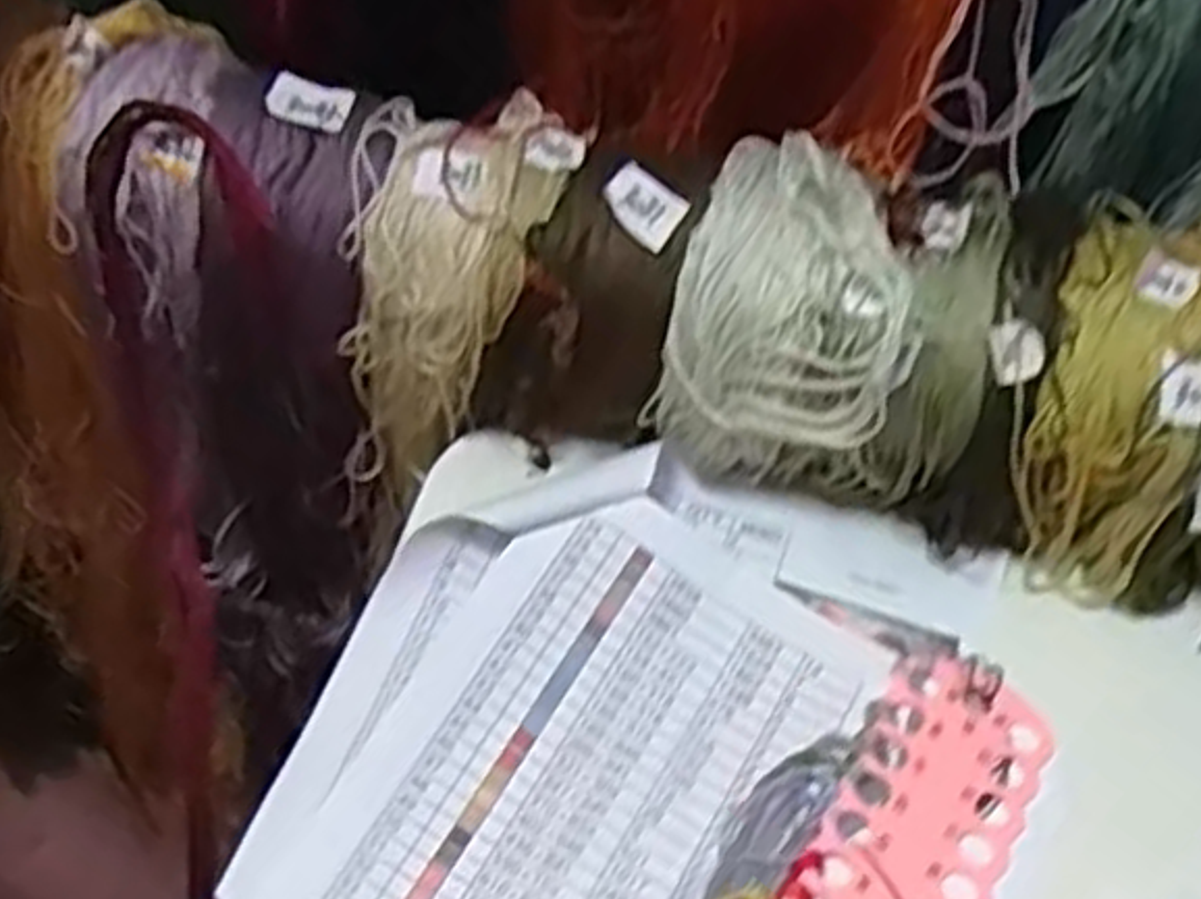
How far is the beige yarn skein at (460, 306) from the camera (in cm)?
50.2
